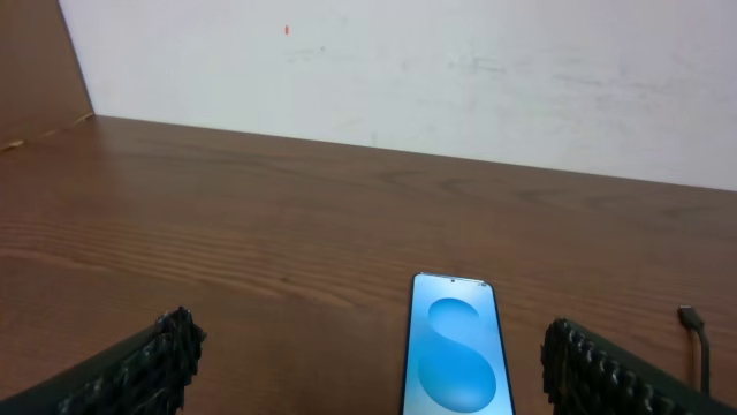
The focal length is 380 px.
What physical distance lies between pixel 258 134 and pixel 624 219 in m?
0.563

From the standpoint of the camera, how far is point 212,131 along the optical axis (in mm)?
632

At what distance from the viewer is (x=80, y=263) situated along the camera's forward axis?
0.343m

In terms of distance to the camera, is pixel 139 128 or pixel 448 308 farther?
pixel 139 128

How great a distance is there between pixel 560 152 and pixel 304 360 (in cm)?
50.9

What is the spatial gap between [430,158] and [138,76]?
1.631ft

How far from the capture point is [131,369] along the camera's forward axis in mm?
76

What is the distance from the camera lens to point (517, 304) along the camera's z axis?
0.341m

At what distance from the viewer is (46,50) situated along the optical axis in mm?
566

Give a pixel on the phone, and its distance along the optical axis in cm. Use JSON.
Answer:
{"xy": [457, 345], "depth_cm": 28.7}

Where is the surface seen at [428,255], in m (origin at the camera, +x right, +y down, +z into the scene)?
(0.060, 0.049, 0.392)

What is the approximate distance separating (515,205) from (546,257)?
10.7 cm

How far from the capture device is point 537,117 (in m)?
0.566

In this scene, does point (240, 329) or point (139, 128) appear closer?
point (240, 329)

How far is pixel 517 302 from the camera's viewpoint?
13.48 inches

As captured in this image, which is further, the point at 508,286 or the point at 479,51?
the point at 479,51

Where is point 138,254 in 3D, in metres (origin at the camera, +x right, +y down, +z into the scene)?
(-0.226, 0.045, 0.360)

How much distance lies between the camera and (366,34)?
536 mm
